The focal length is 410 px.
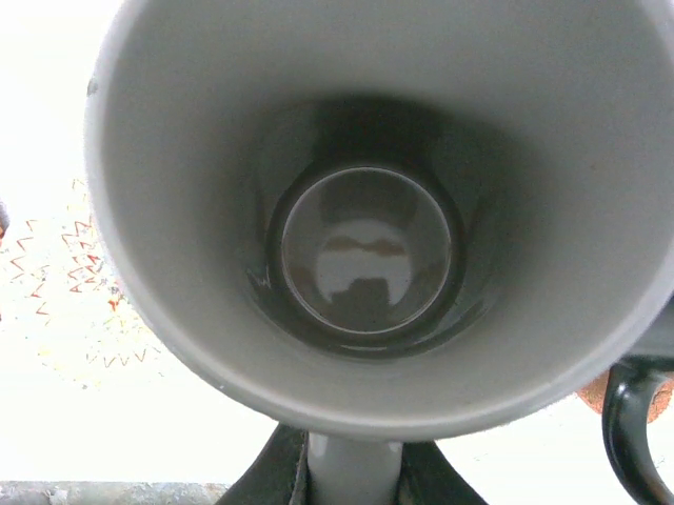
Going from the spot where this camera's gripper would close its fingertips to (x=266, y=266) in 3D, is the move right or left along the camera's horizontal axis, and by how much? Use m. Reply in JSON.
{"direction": "left", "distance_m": 0.025}

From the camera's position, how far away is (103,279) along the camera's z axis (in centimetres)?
17.7

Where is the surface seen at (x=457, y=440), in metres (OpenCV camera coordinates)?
(0.050, 0.080, 0.175)

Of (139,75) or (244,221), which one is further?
(244,221)

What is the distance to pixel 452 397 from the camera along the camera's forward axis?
5.2 cm

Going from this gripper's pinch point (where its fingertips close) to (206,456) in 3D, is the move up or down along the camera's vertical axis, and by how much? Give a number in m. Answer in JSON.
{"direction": "down", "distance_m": 0.052}

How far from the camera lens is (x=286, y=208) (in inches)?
5.39

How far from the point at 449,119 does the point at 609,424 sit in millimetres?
129

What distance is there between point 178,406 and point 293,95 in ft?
0.480

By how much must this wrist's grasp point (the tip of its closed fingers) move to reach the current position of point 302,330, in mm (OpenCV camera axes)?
(-13, -12, 26)

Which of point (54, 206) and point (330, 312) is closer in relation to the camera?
point (330, 312)

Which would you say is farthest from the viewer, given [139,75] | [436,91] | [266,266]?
[266,266]

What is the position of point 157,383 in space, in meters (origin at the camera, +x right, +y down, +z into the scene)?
(-0.077, 0.055, 0.172)

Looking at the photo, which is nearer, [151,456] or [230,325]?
[230,325]

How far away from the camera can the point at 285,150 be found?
113mm

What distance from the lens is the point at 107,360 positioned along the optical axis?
173mm

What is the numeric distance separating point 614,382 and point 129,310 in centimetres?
19.5

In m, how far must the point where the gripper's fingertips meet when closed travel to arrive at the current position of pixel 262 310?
0.030

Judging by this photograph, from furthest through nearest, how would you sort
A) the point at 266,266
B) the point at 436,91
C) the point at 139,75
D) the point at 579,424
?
the point at 579,424 → the point at 266,266 → the point at 436,91 → the point at 139,75

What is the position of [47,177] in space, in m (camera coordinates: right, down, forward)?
(-0.137, -0.035, 0.190)

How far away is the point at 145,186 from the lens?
0.198ft

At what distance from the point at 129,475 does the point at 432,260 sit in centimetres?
15.8

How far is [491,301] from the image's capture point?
9.4 cm

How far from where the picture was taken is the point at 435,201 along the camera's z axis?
13.8 centimetres

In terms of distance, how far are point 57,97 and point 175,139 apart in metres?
0.175

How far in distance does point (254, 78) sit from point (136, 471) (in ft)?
0.576

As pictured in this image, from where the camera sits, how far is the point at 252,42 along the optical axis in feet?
0.231
